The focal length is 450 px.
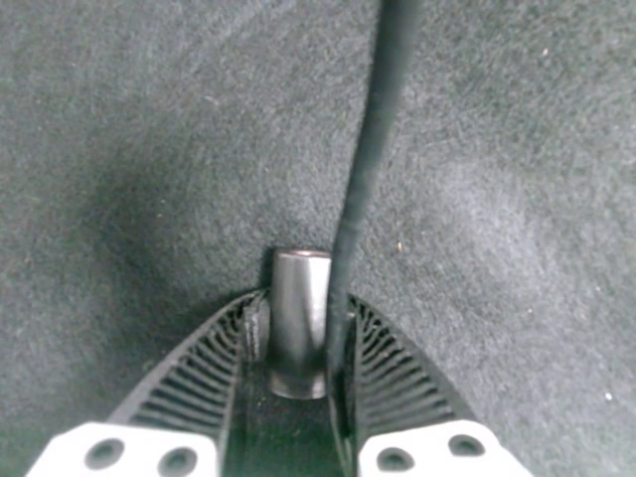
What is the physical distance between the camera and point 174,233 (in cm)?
12.7

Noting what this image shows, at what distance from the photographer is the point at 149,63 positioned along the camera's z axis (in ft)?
0.43

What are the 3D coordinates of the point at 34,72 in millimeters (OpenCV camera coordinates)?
(-91, -52, 139)

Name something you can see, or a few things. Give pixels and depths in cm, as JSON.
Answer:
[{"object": "sleeve", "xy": [299, 333], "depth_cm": 11.0}]

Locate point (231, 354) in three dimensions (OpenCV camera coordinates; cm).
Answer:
(-2.1, 2.5, 9.6)

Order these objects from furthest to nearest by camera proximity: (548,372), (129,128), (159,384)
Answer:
(129,128) > (548,372) > (159,384)

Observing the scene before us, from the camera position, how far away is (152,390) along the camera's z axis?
0.09 meters

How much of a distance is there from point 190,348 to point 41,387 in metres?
0.07

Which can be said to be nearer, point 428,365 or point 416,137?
point 428,365

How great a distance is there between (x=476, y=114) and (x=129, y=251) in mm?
102

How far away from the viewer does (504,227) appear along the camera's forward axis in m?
0.11

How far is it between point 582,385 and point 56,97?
16.5cm

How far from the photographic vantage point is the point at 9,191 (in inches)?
5.48

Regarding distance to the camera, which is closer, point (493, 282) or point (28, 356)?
point (493, 282)

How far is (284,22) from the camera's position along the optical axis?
122 millimetres

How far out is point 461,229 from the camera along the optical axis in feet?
0.37

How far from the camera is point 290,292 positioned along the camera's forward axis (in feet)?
0.36

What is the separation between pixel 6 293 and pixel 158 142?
0.224 ft
